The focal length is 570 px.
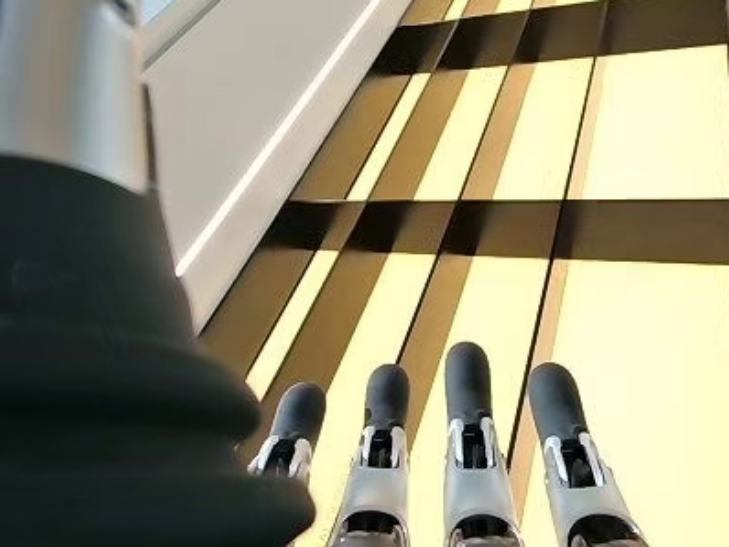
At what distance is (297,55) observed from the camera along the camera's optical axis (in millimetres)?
1011

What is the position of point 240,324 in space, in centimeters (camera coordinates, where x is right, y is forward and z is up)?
(-18.1, 86.3, -7.7)

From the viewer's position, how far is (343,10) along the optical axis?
44.82 inches

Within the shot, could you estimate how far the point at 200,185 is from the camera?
82.4cm

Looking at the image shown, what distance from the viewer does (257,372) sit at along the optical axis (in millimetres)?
815

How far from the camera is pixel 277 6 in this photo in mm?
961

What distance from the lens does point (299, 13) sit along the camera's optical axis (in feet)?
3.325

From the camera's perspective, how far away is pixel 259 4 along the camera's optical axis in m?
0.923

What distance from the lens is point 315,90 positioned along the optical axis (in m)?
1.060

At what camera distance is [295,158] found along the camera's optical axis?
1005mm
